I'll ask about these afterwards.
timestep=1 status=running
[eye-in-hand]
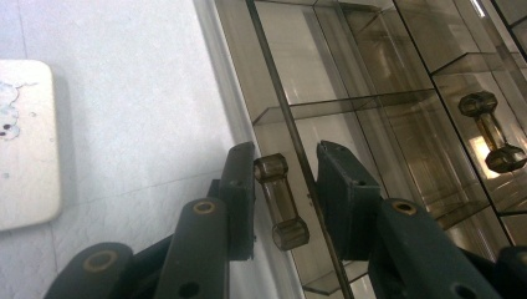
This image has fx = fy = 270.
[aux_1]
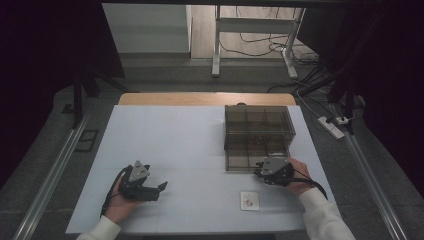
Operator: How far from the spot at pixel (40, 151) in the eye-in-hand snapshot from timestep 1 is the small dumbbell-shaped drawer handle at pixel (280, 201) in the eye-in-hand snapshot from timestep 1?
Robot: 80 millimetres
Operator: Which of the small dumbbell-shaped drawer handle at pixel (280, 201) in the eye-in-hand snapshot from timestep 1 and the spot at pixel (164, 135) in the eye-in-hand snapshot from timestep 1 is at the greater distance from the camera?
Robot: the spot at pixel (164, 135) in the eye-in-hand snapshot from timestep 1
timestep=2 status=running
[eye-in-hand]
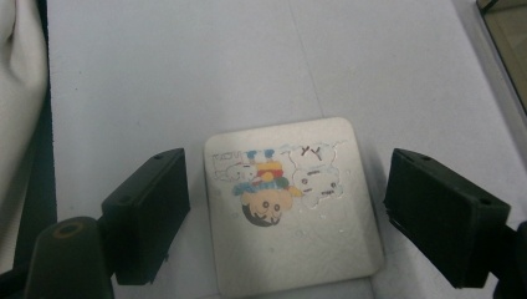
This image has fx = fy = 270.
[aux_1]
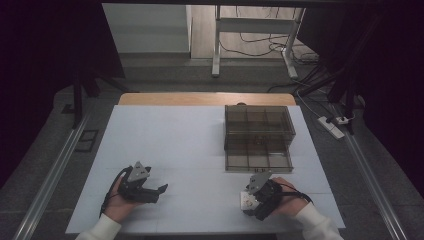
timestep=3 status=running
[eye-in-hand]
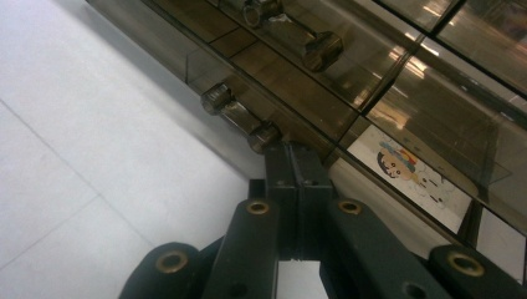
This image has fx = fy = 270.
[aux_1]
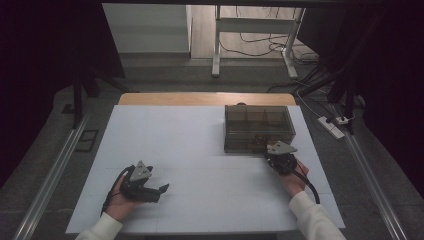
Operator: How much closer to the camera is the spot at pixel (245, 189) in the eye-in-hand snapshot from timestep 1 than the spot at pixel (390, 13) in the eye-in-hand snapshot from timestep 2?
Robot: 53 millimetres
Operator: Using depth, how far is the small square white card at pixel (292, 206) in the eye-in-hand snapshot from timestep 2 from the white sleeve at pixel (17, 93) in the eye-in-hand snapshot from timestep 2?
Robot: 124 millimetres
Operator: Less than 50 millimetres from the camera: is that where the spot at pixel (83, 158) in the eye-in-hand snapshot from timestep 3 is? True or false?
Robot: false
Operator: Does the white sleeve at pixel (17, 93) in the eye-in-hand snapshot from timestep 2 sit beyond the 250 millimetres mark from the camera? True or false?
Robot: false
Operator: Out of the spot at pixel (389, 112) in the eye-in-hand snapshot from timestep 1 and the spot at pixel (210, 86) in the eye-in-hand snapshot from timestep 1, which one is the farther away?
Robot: the spot at pixel (389, 112) in the eye-in-hand snapshot from timestep 1
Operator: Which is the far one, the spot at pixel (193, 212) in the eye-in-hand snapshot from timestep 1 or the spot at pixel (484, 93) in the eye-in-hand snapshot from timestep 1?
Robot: the spot at pixel (484, 93) in the eye-in-hand snapshot from timestep 1
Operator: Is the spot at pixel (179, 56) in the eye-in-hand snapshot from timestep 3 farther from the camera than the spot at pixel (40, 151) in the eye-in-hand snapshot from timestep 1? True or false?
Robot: true
